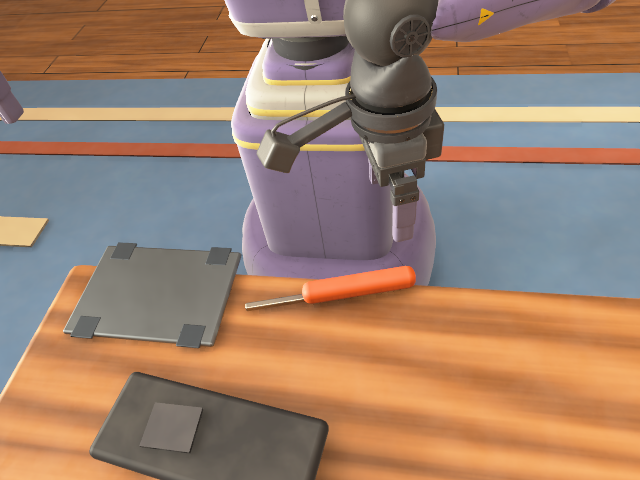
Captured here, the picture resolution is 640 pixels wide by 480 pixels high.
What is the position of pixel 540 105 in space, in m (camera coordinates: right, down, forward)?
(0.674, -0.411, 1.516)

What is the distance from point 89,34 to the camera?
218.8 cm

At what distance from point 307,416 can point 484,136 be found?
119.6cm

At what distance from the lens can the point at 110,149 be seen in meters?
1.602

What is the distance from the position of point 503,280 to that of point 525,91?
2.469 feet

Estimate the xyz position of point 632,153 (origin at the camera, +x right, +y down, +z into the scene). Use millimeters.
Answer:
(843, -233, 1337)

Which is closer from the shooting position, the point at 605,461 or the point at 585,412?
the point at 605,461

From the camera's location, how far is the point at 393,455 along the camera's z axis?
49.0 centimetres

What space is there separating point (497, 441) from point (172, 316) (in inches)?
15.46

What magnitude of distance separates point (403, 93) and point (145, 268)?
45.7cm

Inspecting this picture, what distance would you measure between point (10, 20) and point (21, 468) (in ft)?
8.334

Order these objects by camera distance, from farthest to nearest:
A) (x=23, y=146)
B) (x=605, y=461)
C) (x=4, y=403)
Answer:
(x=23, y=146) > (x=4, y=403) > (x=605, y=461)

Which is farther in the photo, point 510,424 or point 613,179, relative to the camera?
point 613,179

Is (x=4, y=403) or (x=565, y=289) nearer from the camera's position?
(x=4, y=403)

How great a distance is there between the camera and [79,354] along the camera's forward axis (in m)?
0.603

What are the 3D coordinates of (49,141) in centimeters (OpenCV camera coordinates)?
(-91.5, -33.3, 167.7)

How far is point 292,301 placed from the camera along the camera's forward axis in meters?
0.610

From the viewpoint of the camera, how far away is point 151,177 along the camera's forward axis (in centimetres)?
150.1

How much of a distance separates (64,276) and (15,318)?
0.483 feet

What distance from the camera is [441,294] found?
23.66 inches

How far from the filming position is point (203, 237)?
1322mm

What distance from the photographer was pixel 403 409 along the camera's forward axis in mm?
518

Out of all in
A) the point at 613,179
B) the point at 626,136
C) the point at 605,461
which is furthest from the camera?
the point at 626,136
